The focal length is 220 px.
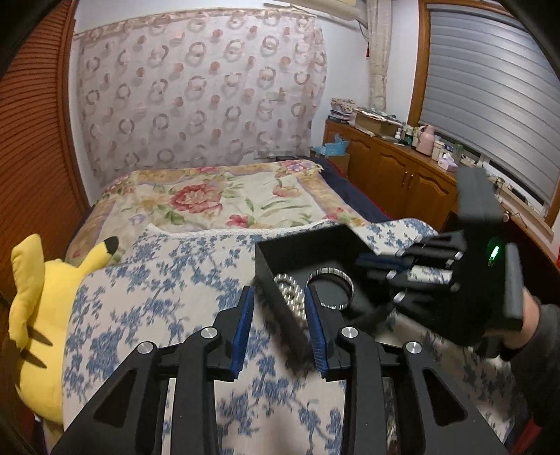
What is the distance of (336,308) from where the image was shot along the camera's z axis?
23.8cm

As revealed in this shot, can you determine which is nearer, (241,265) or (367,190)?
(241,265)

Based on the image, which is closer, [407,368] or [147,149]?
[407,368]

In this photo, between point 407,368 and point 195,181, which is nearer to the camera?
point 407,368

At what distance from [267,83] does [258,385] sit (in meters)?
2.058

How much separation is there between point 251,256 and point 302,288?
0.089 metres

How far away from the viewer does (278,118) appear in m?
1.802

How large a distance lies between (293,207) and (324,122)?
156.7 centimetres

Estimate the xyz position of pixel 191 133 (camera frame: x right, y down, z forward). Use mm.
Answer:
(-767, -918, 1613)

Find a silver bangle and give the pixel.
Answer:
(331, 273)

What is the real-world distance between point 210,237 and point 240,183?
487 mm

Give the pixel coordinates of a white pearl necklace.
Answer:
(292,289)

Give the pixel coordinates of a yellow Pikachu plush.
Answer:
[39,315]

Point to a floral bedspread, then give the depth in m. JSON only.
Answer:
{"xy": [217, 200], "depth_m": 0.959}

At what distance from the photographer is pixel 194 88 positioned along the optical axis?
4.497ft

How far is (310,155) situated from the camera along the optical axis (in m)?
1.965

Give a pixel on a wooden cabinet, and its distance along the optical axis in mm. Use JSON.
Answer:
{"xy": [396, 175], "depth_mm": 1372}

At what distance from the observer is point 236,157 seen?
192.7 centimetres

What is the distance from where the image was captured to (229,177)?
1145 mm

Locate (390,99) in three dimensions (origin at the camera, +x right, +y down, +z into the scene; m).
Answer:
(1.071, -1.342, 1.570)

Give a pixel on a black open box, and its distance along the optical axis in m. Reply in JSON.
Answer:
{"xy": [305, 245], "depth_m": 0.268}

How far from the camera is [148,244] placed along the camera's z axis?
57.5cm

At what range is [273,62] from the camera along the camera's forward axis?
1436mm
